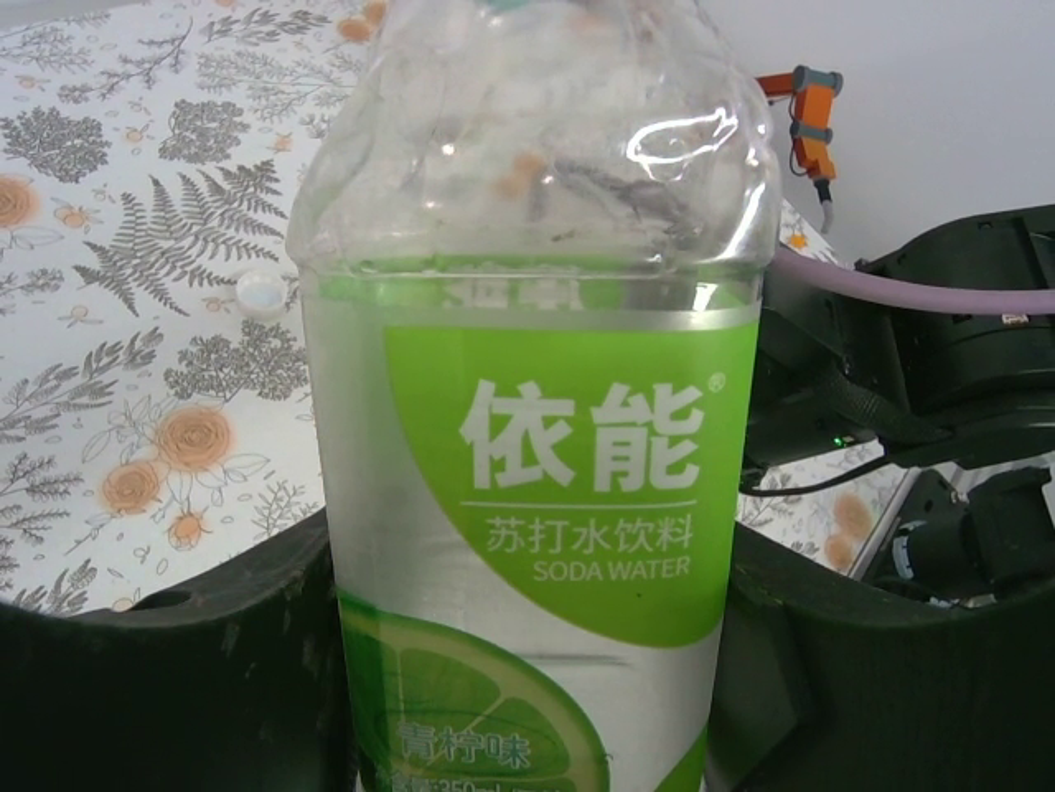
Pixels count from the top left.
If a robot asked for the item further right, in the camera's view, chose wrongly, which did it take, the small white cap at [261, 292] or the bottle at [533, 223]?
A. the bottle B. the small white cap
Answer: B. the small white cap
Rotate the picture 90 degrees clockwise. Does the bottle at [533, 223] end up above or below the small white cap at [261, 292]?
A. above B. below
Answer: B. below
